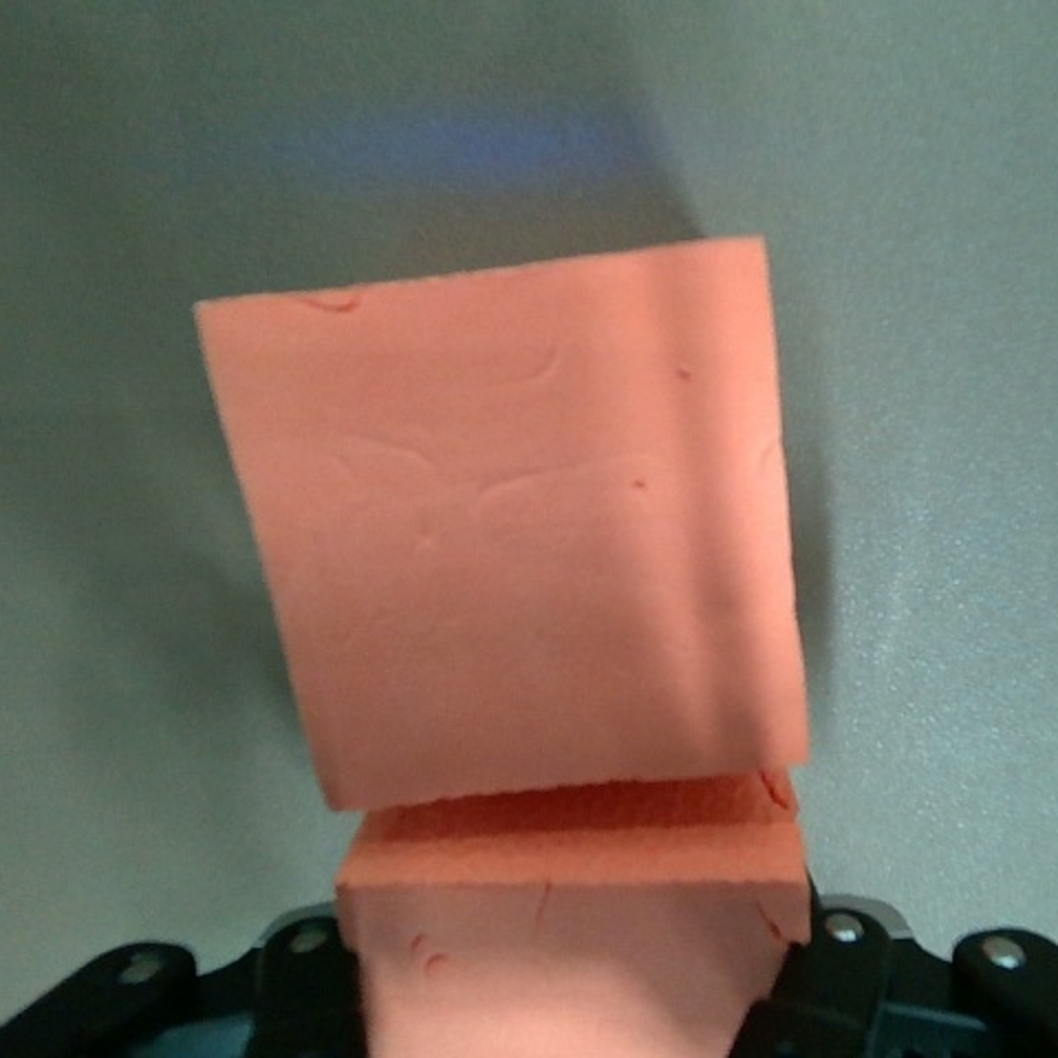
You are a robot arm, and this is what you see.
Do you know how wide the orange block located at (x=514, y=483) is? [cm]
Best guess: 6cm.
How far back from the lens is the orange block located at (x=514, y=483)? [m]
0.09m, roughly.
